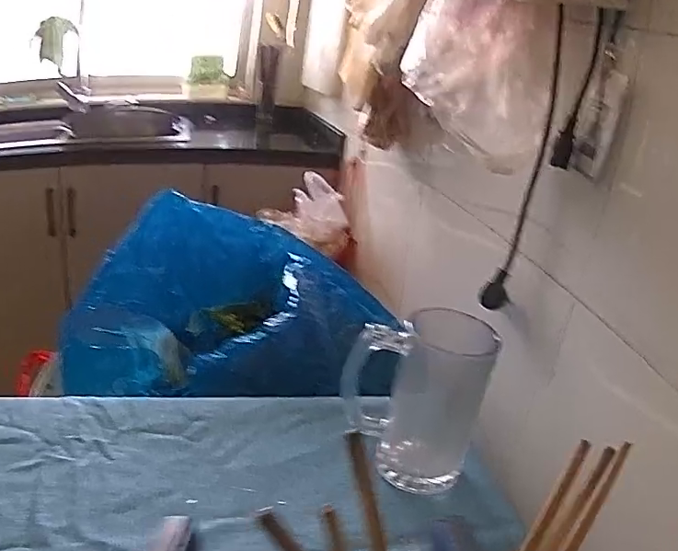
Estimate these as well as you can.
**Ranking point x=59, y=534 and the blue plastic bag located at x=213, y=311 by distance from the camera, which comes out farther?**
the blue plastic bag located at x=213, y=311

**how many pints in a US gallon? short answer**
8 pints

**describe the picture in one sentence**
A clear mug stands on a cloth-covered table with wooden sticks in the foreground, a big blue plastic bag behind it, and a sink under a bright window at the back.

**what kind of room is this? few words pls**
A kitchen

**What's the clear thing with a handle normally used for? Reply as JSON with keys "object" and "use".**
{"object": "glass mug", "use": "holding drinks"}

